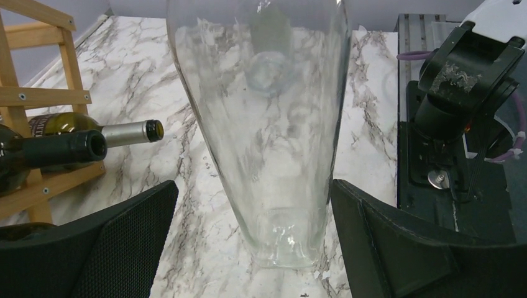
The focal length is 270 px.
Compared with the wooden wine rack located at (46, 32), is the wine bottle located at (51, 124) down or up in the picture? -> down
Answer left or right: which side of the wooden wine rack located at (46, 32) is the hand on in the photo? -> right
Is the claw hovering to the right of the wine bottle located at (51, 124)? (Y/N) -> Y.
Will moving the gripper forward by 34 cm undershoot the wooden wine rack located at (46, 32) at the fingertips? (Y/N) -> N.
